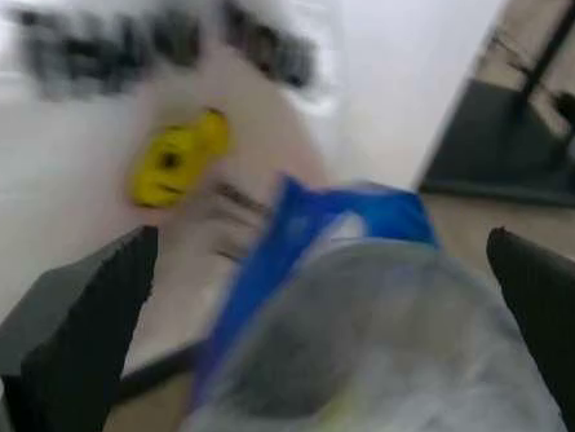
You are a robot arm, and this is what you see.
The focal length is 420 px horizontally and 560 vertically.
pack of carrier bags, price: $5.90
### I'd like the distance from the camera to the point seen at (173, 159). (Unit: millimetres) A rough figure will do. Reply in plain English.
Estimated at 354 millimeters.

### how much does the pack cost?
$5.90

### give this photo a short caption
blurry close-up of plastic bags

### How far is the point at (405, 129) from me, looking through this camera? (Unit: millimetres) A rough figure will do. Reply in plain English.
Roughly 636 millimeters from the viewpoint.

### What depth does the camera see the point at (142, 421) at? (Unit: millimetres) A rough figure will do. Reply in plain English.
Close to 595 millimeters.

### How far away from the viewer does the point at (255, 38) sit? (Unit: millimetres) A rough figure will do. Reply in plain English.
Close to 334 millimeters.

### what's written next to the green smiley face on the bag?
the smiley face is actually yellow, and the blurry black lettering above it seems to say thank you.

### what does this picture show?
a blurry view between two dark gripper fingers of a white plastic bag with a yellow smiley, something shiny and blue, and a cloudy see-through plastic item up front.

